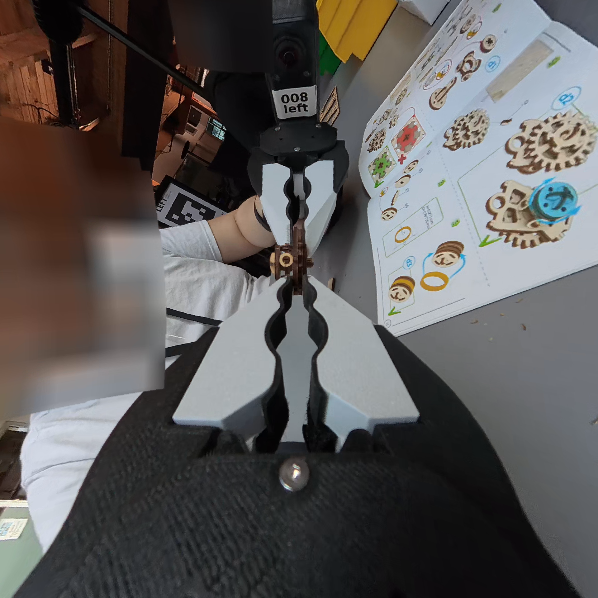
Question: the camera and the surface at (x=317, y=206) more than 100 millimeters apart? Write 1 for yes and 0 for no.
Answer: 1

Question: What's the depth of the surface at (x=409, y=122) in this frame?
Answer: 213 millimeters

Question: Distance from the surface at (x=317, y=206) to the surface at (x=2, y=74)?
Answer: 4924 millimeters

